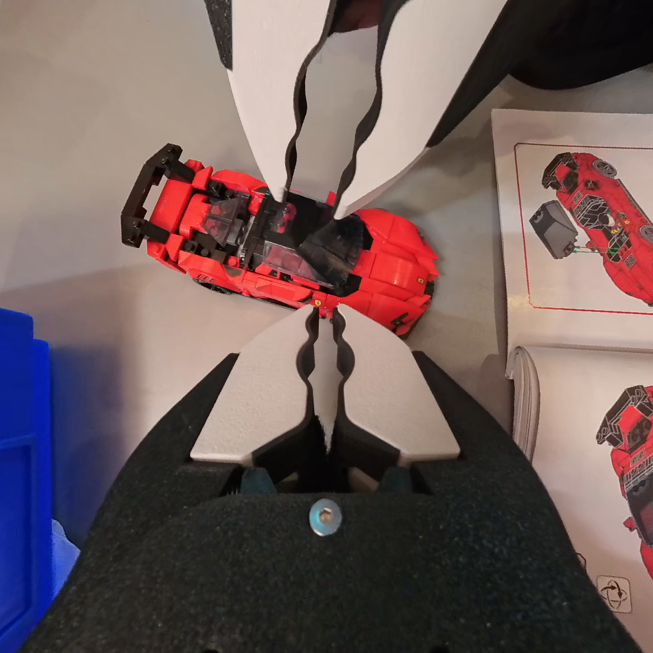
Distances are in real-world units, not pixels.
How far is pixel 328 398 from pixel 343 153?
0.572 feet

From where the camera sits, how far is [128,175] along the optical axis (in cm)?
20.2

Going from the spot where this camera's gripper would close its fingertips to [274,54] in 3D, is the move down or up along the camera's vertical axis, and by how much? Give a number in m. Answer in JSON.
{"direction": "up", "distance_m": 0.075}

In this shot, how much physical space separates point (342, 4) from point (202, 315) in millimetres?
163

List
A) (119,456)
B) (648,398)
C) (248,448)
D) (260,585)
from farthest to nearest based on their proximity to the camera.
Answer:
(119,456), (648,398), (248,448), (260,585)

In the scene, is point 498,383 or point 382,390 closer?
point 382,390

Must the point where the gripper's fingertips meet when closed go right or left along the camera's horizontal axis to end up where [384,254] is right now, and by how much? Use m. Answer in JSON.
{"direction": "right", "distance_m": 0.033}

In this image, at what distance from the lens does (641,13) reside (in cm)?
18.9

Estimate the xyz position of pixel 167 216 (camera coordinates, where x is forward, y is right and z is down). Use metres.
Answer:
(0.159, -0.092, -0.064)

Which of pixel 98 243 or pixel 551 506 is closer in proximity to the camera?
pixel 551 506

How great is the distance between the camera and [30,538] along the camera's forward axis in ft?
0.418

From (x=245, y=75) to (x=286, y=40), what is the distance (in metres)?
0.017

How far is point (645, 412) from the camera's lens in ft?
0.449

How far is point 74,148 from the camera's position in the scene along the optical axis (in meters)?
0.208

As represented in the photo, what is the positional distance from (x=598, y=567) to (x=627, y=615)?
25mm

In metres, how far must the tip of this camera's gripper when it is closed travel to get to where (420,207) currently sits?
0.109

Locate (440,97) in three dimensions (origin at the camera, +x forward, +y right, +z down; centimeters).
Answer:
(9.0, 3.7, -7.5)

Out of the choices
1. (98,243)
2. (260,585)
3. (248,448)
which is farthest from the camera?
(98,243)

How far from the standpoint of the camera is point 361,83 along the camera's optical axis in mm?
211

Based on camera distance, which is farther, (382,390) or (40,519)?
(40,519)

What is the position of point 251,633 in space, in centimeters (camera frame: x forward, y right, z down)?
(3.8, -1.0, 4.3)

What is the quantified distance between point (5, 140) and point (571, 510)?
450 mm

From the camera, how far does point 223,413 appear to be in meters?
0.075

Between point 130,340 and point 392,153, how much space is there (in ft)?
0.615

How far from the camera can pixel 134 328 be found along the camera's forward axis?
0.181 metres

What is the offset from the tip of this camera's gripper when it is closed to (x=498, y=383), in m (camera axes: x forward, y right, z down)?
(0.023, 0.105, 0.044)

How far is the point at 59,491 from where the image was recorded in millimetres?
163
